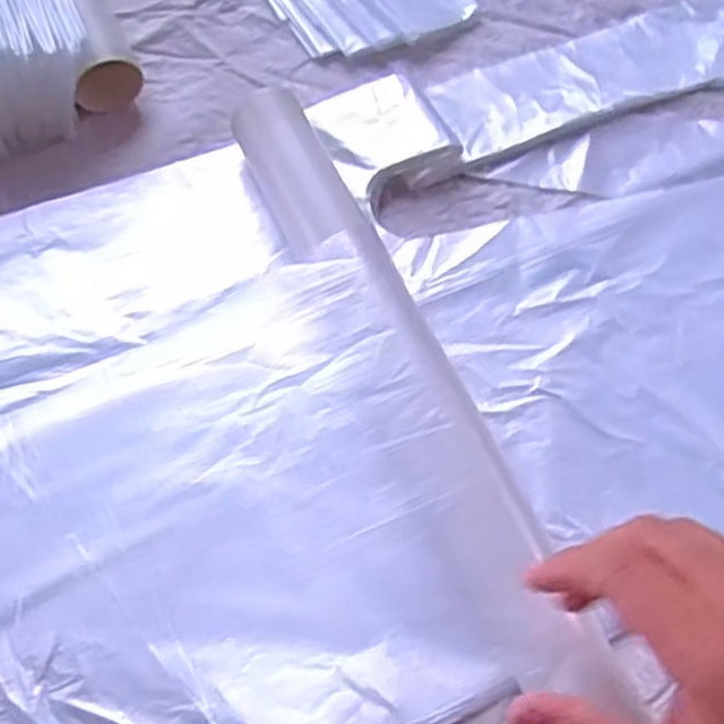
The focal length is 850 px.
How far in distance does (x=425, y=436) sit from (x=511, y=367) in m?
0.077

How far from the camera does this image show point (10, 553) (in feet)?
1.125

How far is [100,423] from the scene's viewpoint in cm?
35.8

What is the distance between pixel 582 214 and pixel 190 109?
22.9 centimetres

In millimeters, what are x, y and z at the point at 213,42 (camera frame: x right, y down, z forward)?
(-91, -195, 508)

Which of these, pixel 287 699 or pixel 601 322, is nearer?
pixel 287 699

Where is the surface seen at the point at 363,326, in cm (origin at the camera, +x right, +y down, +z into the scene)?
(0.1, -1.6, 37.9)

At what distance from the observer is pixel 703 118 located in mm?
502

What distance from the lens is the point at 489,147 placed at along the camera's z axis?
47.2 centimetres

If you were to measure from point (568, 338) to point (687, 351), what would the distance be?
0.197 feet

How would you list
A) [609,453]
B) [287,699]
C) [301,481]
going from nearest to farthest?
[287,699] → [301,481] → [609,453]

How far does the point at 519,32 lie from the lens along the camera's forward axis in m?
0.528

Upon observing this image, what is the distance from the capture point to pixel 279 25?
20.25 inches

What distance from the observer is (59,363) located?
40.1 cm

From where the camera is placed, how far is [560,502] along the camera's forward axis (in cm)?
38.6

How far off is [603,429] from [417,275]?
0.390 ft

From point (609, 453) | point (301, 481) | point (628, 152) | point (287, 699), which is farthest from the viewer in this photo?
point (628, 152)

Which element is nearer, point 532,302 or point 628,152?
point 532,302

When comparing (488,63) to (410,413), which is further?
(488,63)

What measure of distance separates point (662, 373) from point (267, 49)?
29.7 centimetres

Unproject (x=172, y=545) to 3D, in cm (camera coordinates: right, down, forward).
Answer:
(-7.6, 7.4, 34.4)

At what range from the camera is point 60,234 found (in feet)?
1.416

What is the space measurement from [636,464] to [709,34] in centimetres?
29.5
